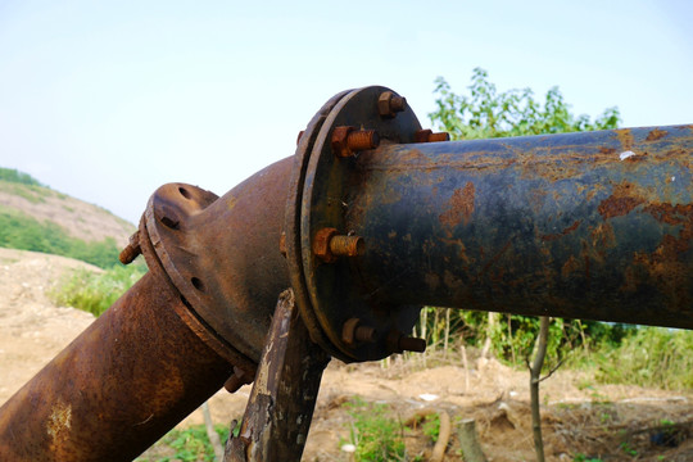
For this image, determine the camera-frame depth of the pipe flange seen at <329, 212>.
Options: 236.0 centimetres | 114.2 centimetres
114.2 centimetres
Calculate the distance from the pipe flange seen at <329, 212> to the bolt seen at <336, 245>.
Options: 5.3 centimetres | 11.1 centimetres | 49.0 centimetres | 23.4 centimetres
5.3 centimetres
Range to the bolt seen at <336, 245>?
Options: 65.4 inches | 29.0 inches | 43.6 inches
43.6 inches
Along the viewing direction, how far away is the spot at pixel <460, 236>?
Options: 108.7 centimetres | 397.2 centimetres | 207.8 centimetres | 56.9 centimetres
108.7 centimetres
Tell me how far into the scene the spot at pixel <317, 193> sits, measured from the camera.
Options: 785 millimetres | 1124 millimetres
1124 millimetres
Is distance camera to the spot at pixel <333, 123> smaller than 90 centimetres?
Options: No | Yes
No
